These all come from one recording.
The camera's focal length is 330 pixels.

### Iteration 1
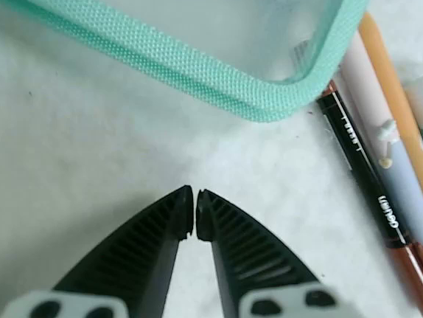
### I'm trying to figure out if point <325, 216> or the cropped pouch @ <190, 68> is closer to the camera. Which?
The cropped pouch @ <190, 68>, it seems.


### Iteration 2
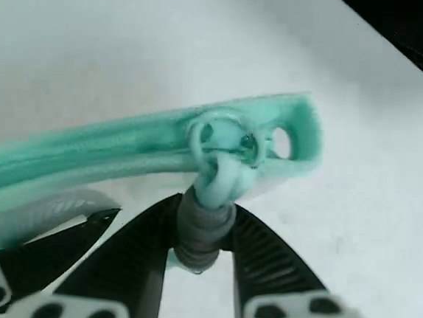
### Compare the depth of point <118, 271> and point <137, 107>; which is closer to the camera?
That would be point <118, 271>.

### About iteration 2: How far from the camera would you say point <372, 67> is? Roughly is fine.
386 millimetres, roughly.


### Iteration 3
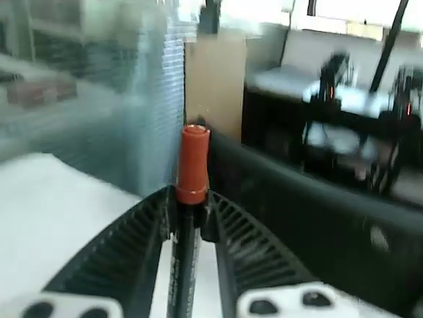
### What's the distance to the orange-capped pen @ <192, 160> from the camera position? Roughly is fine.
Maybe 127 millimetres.


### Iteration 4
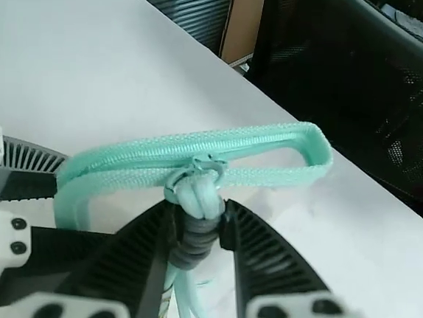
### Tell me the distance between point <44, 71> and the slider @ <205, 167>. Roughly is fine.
They're about 418 millimetres apart.

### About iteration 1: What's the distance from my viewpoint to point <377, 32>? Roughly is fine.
Roughly 155 millimetres.

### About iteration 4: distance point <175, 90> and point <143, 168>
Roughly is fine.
I'd say 387 millimetres.

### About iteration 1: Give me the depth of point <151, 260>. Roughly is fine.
It's about 93 millimetres away.

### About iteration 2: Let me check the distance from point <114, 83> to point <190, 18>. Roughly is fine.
I'd say 113 millimetres.

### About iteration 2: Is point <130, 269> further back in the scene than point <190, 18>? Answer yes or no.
No

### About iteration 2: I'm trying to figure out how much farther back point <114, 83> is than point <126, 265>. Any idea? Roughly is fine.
Point <114, 83> sits 232 millimetres further back.

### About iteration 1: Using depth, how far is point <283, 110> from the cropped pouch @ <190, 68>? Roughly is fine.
Approximately 36 millimetres.

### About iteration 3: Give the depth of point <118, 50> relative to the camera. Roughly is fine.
1048 millimetres, roughly.

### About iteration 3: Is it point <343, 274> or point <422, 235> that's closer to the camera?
Point <422, 235> is closest.

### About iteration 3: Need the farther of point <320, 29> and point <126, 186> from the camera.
Farther: point <320, 29>

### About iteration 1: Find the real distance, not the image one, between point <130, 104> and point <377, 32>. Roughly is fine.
About 118 millimetres.

